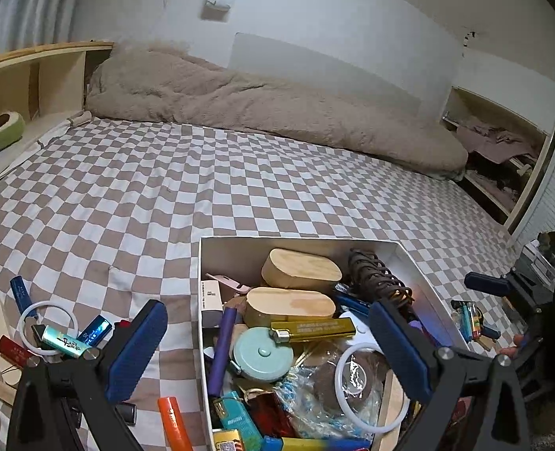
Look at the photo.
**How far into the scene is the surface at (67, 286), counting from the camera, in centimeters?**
22.2

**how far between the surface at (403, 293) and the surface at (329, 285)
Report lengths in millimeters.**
88

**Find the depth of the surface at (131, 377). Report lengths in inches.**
2.5

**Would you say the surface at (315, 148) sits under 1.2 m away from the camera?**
Yes.

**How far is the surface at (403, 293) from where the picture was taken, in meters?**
0.238

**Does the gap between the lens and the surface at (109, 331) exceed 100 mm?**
Yes.

